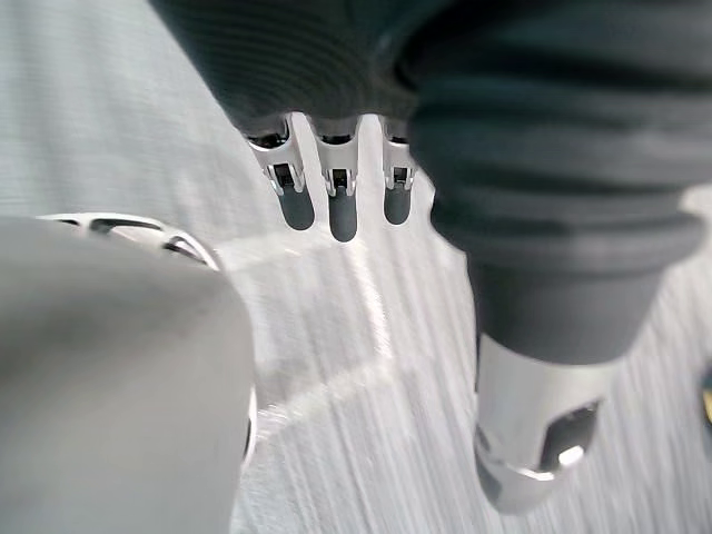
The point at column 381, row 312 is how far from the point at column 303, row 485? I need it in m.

about 0.300 m

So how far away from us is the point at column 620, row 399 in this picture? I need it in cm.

about 92.5 cm

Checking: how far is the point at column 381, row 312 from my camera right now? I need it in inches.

about 23.4 in

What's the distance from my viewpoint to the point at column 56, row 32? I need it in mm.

about 394 mm

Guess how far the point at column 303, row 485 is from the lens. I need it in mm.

about 520 mm

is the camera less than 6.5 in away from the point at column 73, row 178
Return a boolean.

false

